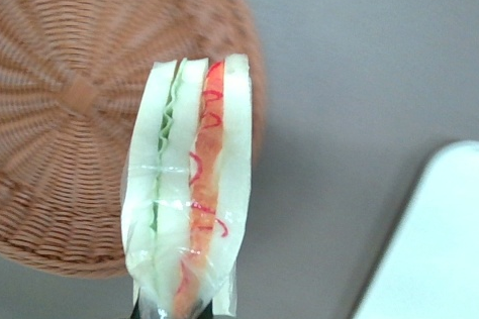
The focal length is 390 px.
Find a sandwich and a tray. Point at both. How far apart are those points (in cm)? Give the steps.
Sandwich: pixel (189, 193), depth ≈ 13.8 cm
Tray: pixel (460, 277), depth ≈ 35.7 cm
Gap in the image plane ≈ 25.4 cm
Depth gap = 35.7 − 13.8 = 21.9 cm
Distance = √(gap in the image plane² + depth gap²) = √(25.4² + 21.9²) = 33.5 cm
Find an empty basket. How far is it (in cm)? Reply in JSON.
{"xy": [14, 77], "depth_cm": 32.8}
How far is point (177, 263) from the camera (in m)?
0.128
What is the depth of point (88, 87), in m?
0.323
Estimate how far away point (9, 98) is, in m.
0.333
